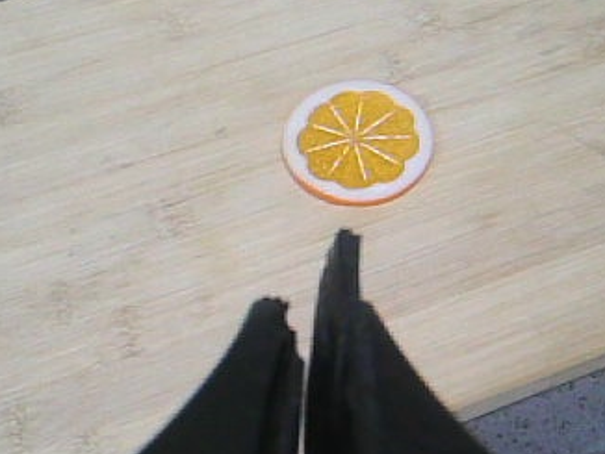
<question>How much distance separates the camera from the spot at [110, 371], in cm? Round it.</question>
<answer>30</answer>
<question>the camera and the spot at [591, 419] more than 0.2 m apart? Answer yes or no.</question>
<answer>Yes.</answer>
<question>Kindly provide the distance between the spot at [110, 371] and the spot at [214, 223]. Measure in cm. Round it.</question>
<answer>6</answer>
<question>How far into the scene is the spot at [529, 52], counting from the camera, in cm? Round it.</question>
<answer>37</answer>
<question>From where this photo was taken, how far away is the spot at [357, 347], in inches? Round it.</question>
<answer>4</answer>
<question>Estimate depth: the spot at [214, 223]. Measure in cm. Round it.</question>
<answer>33</answer>
